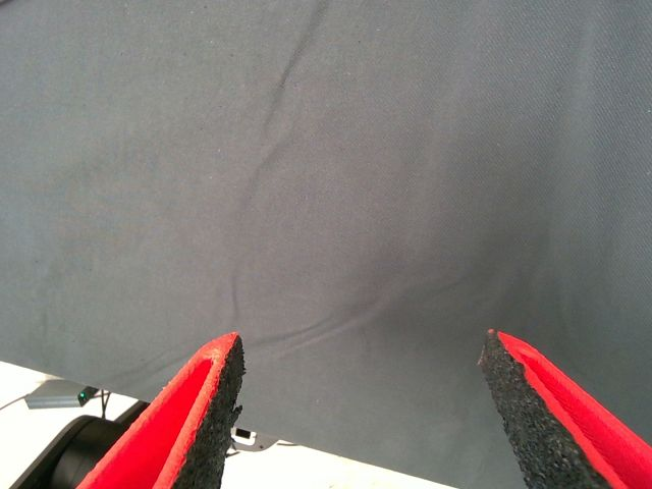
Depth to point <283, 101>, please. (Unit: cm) approximately 18.8 centimetres
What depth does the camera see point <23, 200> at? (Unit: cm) approximately 22.0 centimetres
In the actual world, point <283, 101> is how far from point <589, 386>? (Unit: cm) approximately 22.1 centimetres
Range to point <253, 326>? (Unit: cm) approximately 22.8 centimetres
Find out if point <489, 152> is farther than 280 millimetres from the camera no
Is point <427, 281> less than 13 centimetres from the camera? no
